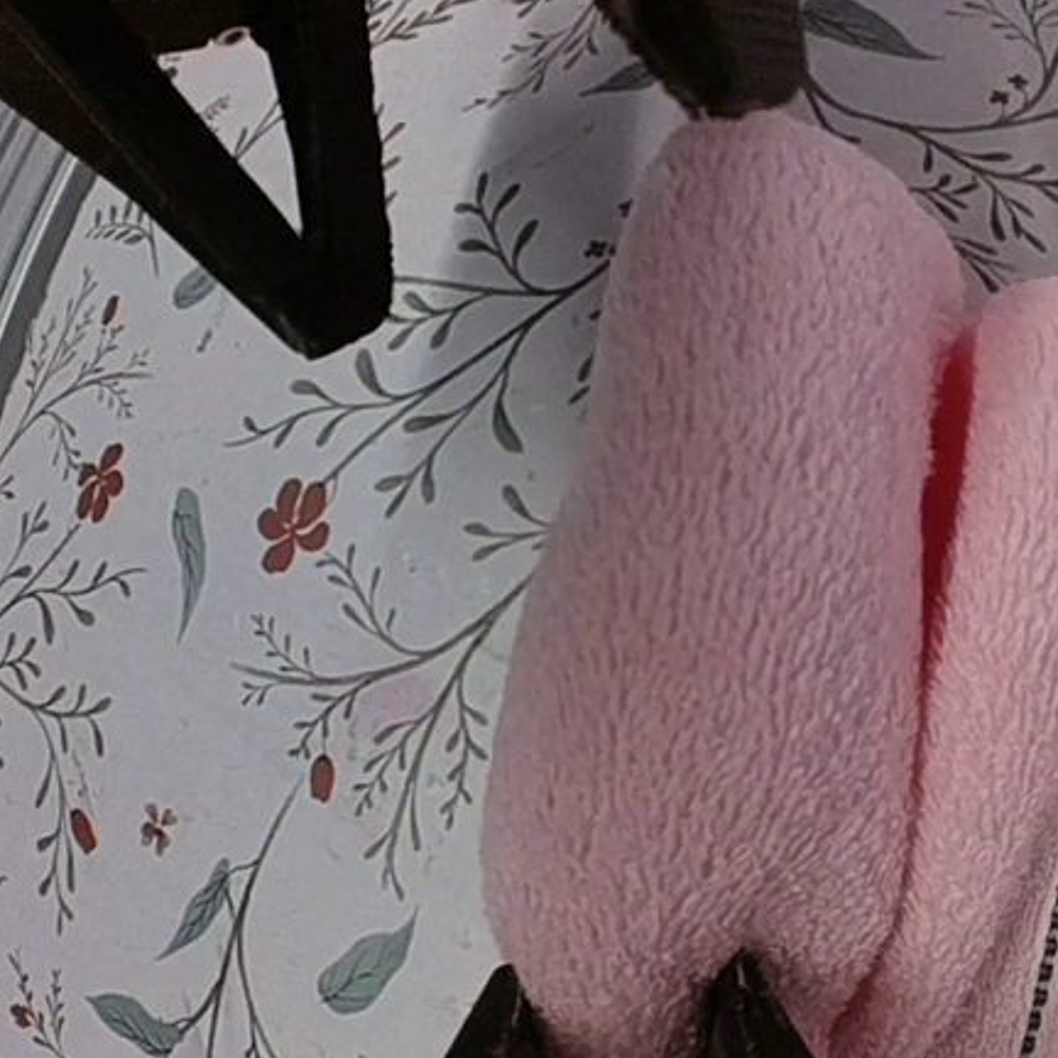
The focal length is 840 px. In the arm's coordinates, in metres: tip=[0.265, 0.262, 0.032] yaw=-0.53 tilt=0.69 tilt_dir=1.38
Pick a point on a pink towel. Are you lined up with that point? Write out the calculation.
Pink towel: pixel (997, 731)
Going straight down, the gripper lands at: (624, 996)
Error right in the image ≈ 0.045 m
Error up in the image ≈ 0.031 m
Image right, in the arm's axes = (cos(yaw), sin(yaw)) = (cos(-0.53), sin(-0.53)) = (0.863, -0.506)
Image up, in the arm's axes = (-sin(yaw), cos(yaw)) = (0.506, 0.863)
Move = error right × image right + error up × image up = 0.045 × (0.863, -0.506) + 0.031 × (0.506, 0.863) = (0.055, 0.004) m
New position = tip + move = (0.265, 0.262) + (0.055, 0.004) = (0.320, 0.266) m
Length of the move = √(0.055² + 0.004²) = 0.055 m
Lined up (within 0.02 m)? 0.055 ≥ 0.02, so no
